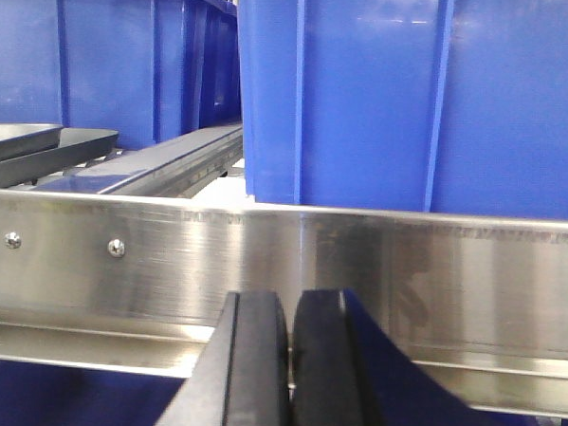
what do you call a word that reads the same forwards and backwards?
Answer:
a word like that is called a palindrome.
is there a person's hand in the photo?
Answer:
no, there isn't
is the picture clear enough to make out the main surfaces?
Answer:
yes, fairly clear, just a bit soft
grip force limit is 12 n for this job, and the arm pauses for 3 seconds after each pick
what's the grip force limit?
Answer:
12 n
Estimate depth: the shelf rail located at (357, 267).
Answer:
8.9 inches
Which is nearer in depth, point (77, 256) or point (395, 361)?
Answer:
point (395, 361)
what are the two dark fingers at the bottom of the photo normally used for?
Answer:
they're normally used for gripping and picking things up.
